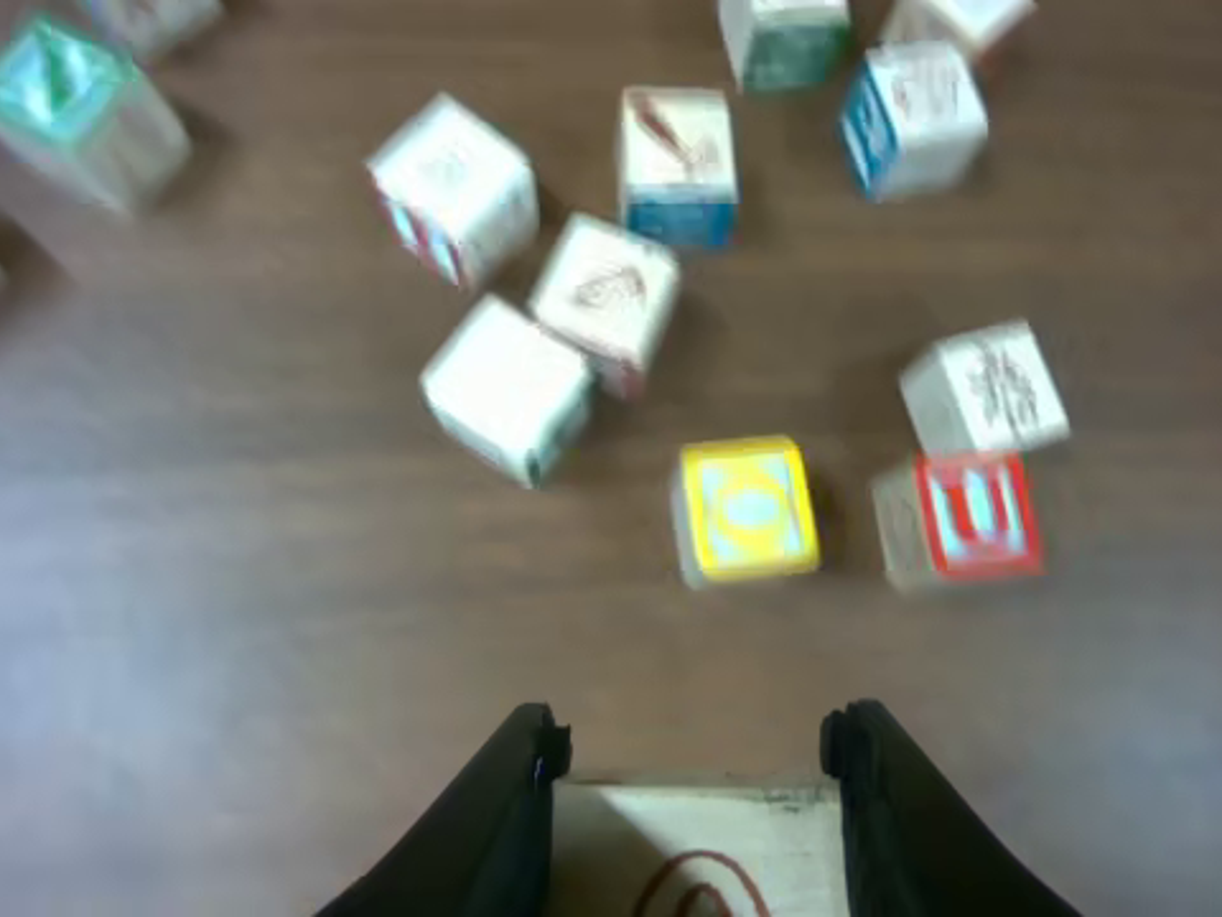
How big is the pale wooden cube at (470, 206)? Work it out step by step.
Actual span ~ 4.3 cm
Opposite edges: (397, 132), (517, 253)
Span in pixels = sqrt((517 - 397)**2 + (253 - 132)**2) = 170 px
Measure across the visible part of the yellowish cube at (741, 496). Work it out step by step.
Actual span ~ 3.3 cm
Opposite edges: (735, 442), (752, 578)
Span in pixels = sqrt((752 - 735)**2 + (578 - 442)**2) = 137 px
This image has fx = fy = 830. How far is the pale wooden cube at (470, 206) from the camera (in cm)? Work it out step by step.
Depth = focal length * actual span / span in pixels = 830 * 4.3 / 170 = 21.0 cm
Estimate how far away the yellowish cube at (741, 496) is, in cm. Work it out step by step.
Depth = focal length * actual span / span in pixels = 830 * 3.3 / 137 = 20.0 cm
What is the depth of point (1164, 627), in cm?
23.9
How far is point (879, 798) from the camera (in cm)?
7.3
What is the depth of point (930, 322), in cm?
25.5
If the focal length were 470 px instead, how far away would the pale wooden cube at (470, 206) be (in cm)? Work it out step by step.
Depth = focal length * actual span / span in pixels = 470 * 4.3 / 170 = 11.9 cm
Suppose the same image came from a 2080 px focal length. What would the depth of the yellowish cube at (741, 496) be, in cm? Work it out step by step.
Depth = focal length * actual span / span in pixels = 2080 * 3.3 / 137 = 50.1 cm
